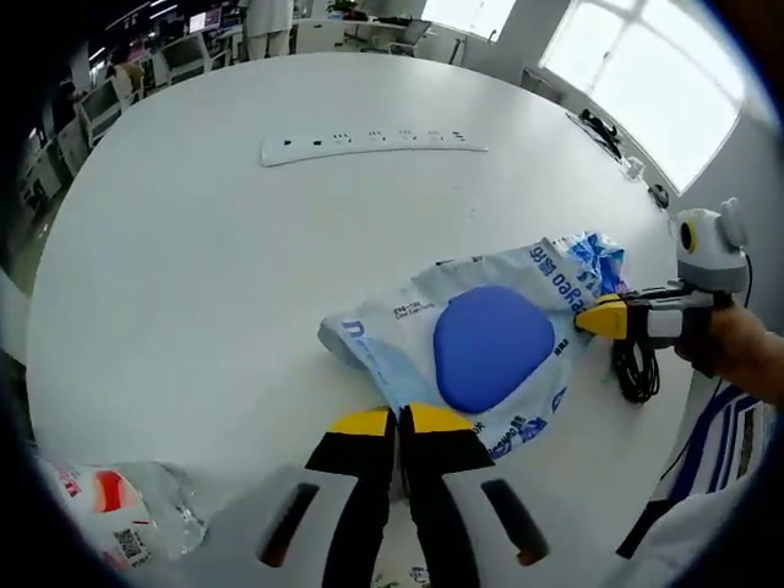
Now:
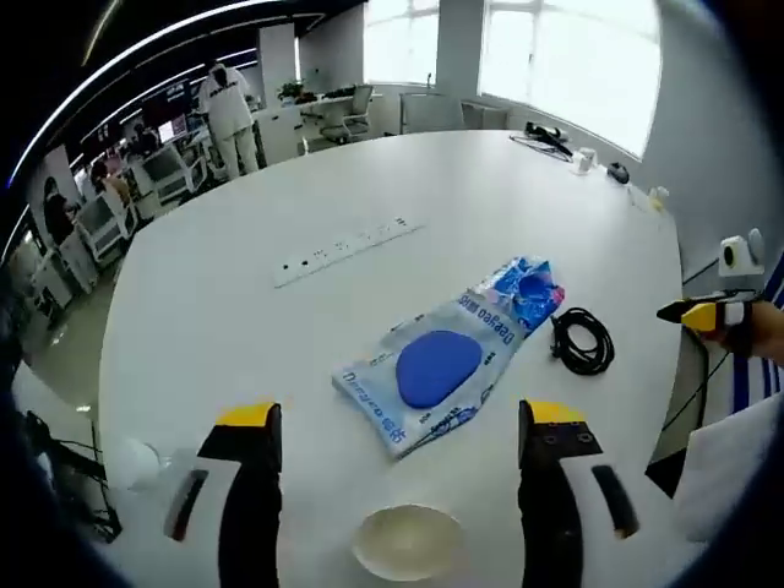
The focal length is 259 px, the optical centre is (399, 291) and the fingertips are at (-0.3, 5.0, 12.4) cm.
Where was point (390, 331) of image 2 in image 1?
[434, 265]
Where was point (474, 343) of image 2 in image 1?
[545, 319]
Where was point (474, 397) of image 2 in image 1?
[543, 403]
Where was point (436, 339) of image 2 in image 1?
[497, 299]
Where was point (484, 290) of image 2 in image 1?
[561, 252]
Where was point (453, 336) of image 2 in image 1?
[520, 300]
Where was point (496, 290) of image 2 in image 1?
[576, 258]
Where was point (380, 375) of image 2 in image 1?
[406, 338]
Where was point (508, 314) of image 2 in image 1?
[592, 292]
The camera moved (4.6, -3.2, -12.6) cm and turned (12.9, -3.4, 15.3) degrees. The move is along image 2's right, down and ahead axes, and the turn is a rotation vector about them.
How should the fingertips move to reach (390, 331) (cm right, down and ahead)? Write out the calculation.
Match in image 1: (434, 265)
Lens distortion: small
Corrected for the turn = (434, 265) rotated by (-12.9, 3.4, -15.3) degrees = (449, 312)
Shift in x = 449 - 390 = 59 px
Pixels from centre = 449 - 399 = 50 px
Depth = (focal length * move right - pixels from centre * move ahead) / shift = (259 * 4.6 - 50 * (-12.6)) / 59 = (1191.4 - (-630)) / 59 = 1821.4 / 59 = 30.9 cm
Right of the camera = (x - centre x) * depth / focal length = (390 - 399) * 30.9 / 259 = -1.1 cm
Down from the camera = (y - centre y) * depth / focal length = (331 - 291) * 30.9 / 259 = 4.8 cm
From the fingertips = (right, down, depth) - fingertips = (-1.1, 4.8, 30.9) - (-0.3, 5.0, 12.4) = (-0.8, -0.2, 18.5) cm
Is that point where the fingertips would close? no
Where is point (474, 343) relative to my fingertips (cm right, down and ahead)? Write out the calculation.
Match in image 1: (545, 319)
Lens distortion: too large to triangulate
Depth ~ 29.7 cm
Right of the camera ~ 9.0 cm
Down from the camera ~ 6.3 cm
From the fingertips = (right, down, depth) - fingertips = (9.0, 6.3, 29.7) - (-0.3, 5.0, 12.4) = (9.3, 1.3, 17.3) cm
Is that point where the fingertips would close? no
